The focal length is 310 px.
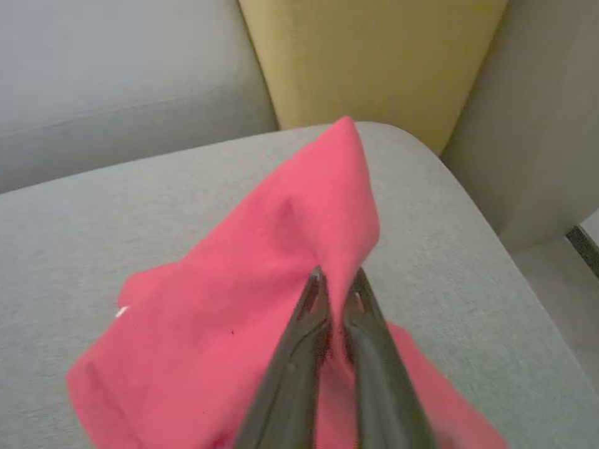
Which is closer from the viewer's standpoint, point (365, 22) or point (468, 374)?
point (468, 374)

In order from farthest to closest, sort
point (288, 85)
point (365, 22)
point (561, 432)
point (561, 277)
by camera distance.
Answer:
point (561, 277), point (288, 85), point (365, 22), point (561, 432)

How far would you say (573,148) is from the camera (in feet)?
1.171

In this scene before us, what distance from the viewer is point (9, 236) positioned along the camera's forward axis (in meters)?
0.280

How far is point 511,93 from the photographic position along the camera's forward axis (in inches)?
16.81

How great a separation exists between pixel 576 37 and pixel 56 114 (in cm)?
65.0

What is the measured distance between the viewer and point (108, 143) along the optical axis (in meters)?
0.461

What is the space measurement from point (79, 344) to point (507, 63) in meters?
0.584

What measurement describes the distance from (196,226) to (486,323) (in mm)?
246

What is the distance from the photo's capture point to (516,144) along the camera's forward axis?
1.451ft

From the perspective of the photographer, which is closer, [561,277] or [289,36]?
[289,36]

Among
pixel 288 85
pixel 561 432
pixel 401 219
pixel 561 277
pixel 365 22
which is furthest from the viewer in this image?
pixel 561 277

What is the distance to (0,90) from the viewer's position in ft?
1.500

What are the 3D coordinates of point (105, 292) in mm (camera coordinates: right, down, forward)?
(-142, 51, 235)

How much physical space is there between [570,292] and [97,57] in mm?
958

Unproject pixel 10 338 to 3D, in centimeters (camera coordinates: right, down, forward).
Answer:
(-19.9, 7.9, 21.8)

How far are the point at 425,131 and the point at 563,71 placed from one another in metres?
0.194

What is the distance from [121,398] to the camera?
174mm

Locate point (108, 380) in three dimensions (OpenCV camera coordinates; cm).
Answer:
(-11.0, 9.0, 18.0)

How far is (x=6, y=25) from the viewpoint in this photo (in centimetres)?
54.6

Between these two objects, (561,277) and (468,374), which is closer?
(468,374)

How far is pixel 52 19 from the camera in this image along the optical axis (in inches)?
21.29

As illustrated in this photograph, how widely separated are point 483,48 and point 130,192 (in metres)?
0.470
